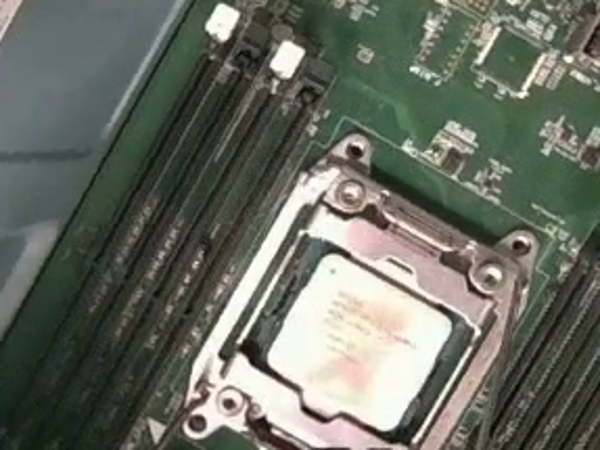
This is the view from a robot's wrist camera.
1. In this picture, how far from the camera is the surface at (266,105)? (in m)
0.238 m
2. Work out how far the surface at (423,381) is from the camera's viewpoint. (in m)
0.241 m
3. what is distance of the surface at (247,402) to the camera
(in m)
0.246 m
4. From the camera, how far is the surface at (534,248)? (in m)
0.242 m
